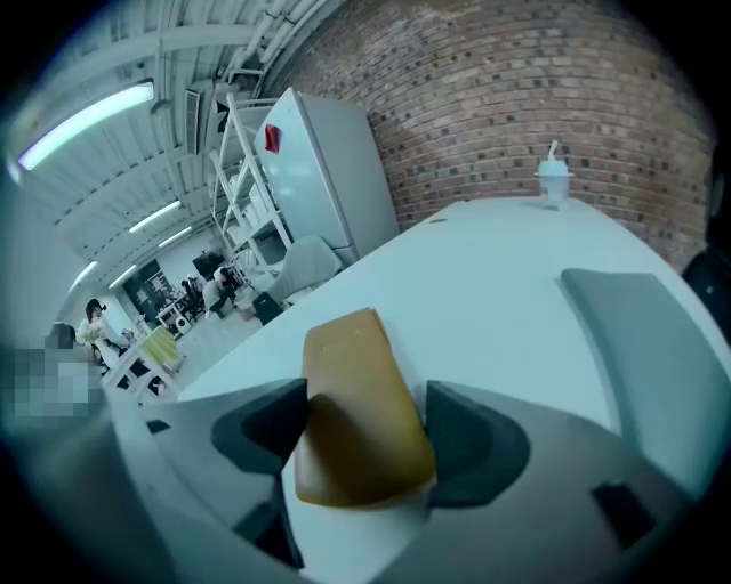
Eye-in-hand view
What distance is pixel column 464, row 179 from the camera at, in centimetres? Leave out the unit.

83.0

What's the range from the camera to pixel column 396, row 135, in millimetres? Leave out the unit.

886

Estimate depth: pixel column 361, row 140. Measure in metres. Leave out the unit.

0.844

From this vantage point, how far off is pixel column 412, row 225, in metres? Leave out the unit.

1.224

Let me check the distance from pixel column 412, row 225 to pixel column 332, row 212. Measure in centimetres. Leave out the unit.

68.5

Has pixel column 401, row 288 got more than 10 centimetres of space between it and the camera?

yes

